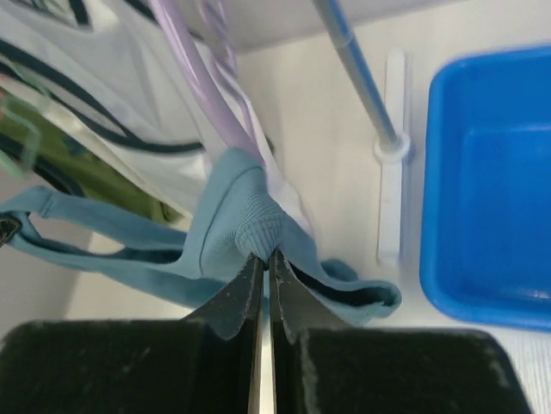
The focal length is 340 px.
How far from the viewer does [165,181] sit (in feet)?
1.478

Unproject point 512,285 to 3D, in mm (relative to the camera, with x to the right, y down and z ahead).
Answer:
(294, 94, 413)

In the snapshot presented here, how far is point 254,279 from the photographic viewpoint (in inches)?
4.15

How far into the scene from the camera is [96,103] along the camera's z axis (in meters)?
0.373

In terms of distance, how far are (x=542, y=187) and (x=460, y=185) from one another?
95mm

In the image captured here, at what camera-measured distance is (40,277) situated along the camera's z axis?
0.749 m

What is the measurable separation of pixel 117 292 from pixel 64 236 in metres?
0.222

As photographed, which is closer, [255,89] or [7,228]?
[7,228]

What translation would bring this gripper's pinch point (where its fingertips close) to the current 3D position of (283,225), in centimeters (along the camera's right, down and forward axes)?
(0.7, -1.3, 0.1)

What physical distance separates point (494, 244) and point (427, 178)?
152mm

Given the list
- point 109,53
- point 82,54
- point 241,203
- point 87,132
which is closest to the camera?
point 241,203

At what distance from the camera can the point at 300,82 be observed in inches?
26.57

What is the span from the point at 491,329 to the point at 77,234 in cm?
85.1

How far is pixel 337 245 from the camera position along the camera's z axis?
0.527 meters

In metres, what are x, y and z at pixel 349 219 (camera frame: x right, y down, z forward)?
(0.116, 0.015, 0.533)

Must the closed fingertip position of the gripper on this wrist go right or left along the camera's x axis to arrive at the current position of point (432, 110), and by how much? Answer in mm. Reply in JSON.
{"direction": "right", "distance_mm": 192}

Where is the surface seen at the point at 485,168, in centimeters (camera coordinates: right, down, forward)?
(29.6, -5.8, 47.0)

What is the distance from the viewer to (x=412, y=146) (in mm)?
516

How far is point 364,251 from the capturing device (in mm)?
506

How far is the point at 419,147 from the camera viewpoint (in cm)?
52.3

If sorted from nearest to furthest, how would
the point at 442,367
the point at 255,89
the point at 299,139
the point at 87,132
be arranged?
1. the point at 442,367
2. the point at 87,132
3. the point at 299,139
4. the point at 255,89

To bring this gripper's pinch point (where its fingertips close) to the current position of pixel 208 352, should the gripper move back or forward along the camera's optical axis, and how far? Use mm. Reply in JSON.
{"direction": "back", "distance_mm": 115}

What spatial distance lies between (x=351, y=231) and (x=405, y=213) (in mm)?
83

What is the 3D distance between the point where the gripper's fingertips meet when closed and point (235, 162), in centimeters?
4.9

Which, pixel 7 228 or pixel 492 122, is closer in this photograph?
pixel 7 228

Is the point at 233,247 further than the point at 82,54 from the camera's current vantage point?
No

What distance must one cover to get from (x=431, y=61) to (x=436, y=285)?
41.0 cm
